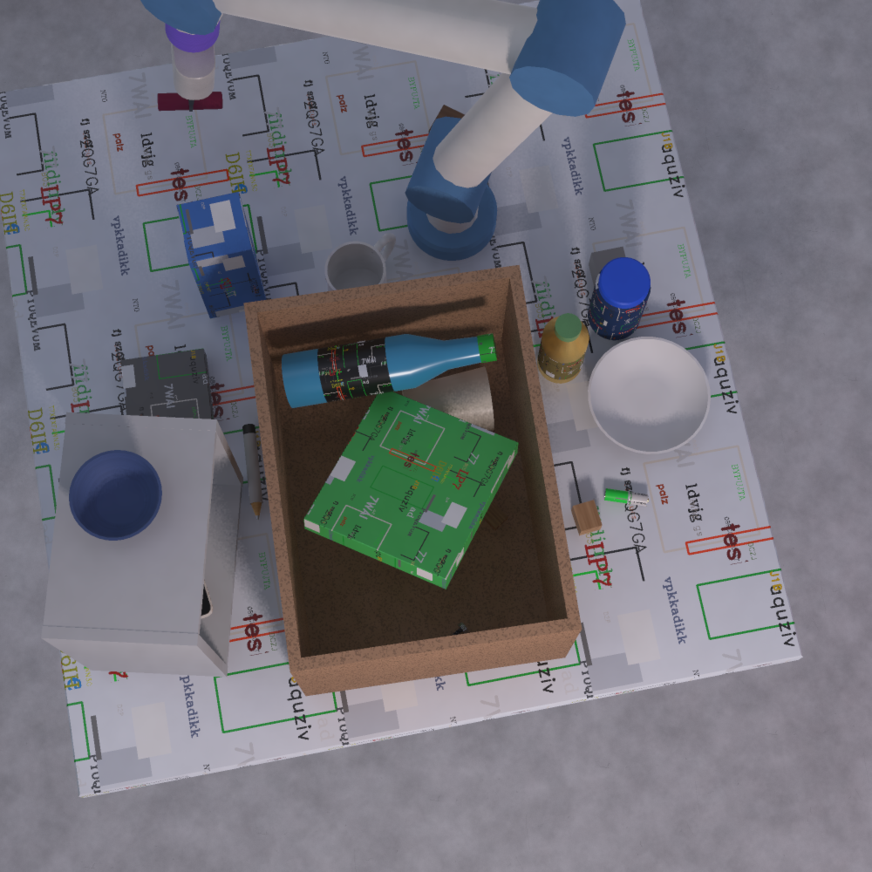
<question>Along the viewing direction, how far away is the bottle near 377,366? A rough figure will do.</question>
<answer>The distance from the camera to the bottle near 377,366 is 1.8 m.</answer>
<question>Camera-to-battery near 626,497 range? A rough figure will do.</question>
<answer>The estimated depth of the battery near 626,497 from the camera is 2.0 m.</answer>
<question>what depth is the box near 412,487 at
A rough figure will do.</question>
<answer>The distance between the lens and the box near 412,487 is 1.8 m.</answer>
<question>How far into the scene is the bowl near 115,495, counting from the camera? A rough figure will do.</question>
<answer>The estimated depth of the bowl near 115,495 from the camera is 1.7 m.</answer>
